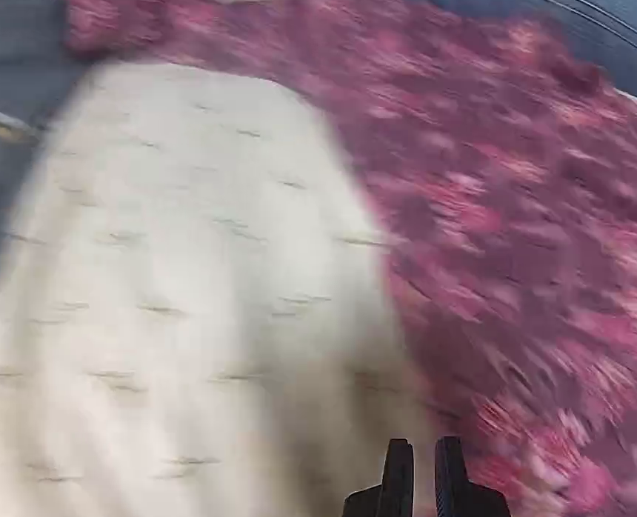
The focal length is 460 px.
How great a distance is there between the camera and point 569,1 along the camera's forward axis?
362mm

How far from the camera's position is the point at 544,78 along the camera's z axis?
1.229 ft

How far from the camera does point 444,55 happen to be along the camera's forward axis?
1.210 ft

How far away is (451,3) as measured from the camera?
0.397m

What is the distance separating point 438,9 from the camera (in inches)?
15.89

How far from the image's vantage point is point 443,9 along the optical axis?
403 millimetres

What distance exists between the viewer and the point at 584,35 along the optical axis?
1.248 feet

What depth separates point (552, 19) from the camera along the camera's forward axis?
0.380 m

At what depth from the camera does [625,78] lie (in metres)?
0.395
